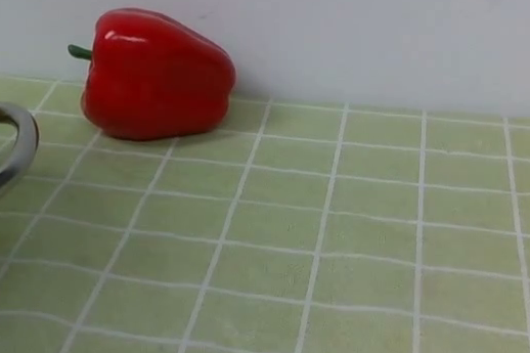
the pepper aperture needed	87 mm.
